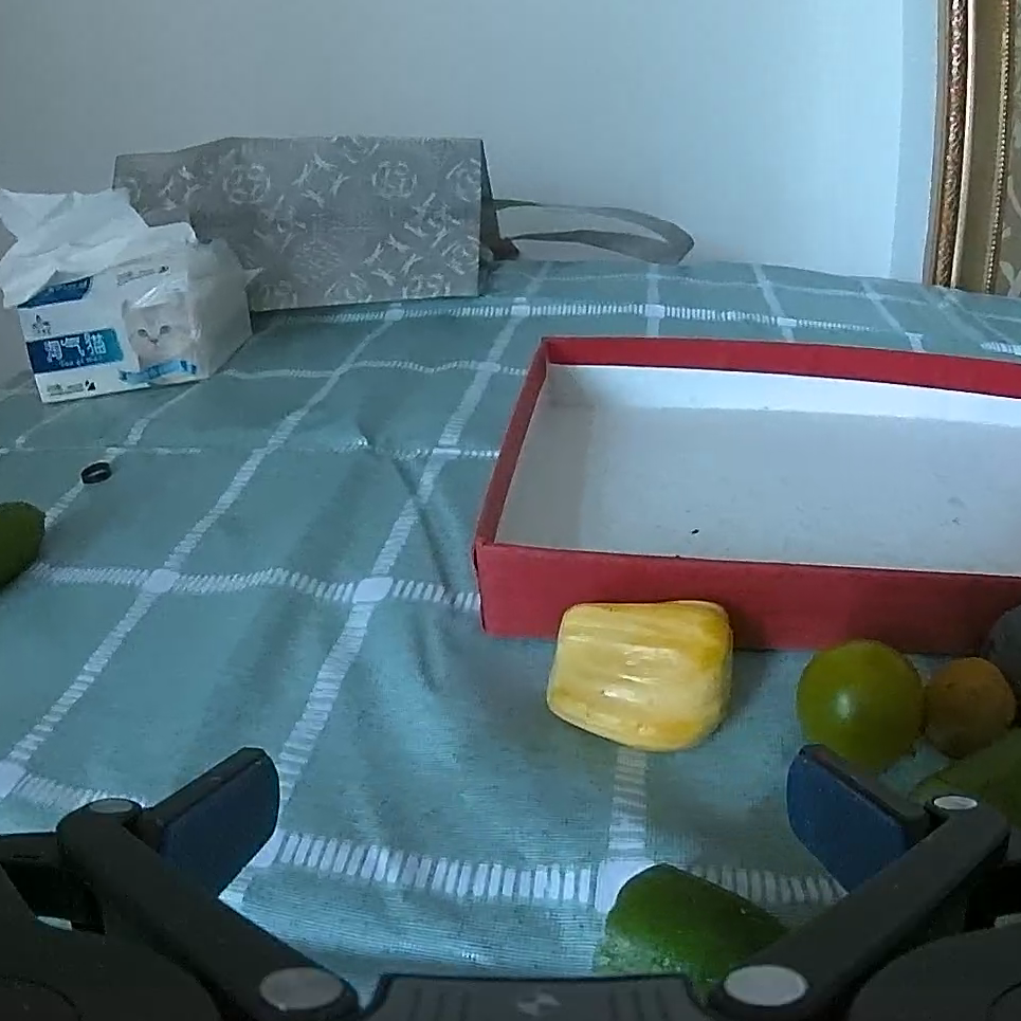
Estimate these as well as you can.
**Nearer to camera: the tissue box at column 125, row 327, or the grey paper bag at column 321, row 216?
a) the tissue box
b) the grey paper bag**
a

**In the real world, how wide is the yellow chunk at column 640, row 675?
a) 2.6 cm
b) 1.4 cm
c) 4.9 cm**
c

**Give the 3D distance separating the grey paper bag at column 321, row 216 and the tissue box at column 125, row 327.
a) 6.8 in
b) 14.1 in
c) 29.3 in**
a

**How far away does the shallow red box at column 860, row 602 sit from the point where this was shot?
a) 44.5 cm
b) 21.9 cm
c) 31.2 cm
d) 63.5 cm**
b

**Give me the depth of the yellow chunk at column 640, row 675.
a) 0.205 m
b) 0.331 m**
a

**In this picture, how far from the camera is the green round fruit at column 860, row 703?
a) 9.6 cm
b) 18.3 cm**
b

